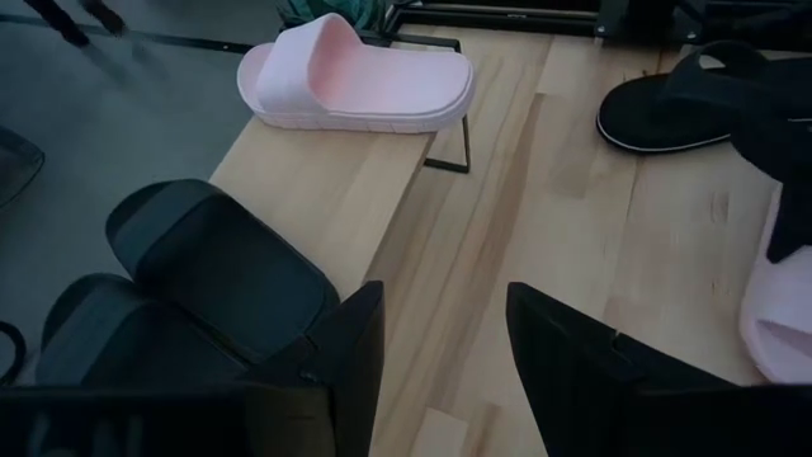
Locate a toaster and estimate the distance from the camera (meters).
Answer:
Toaster not visible
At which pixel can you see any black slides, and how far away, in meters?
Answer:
x=217, y=272, 0.303m
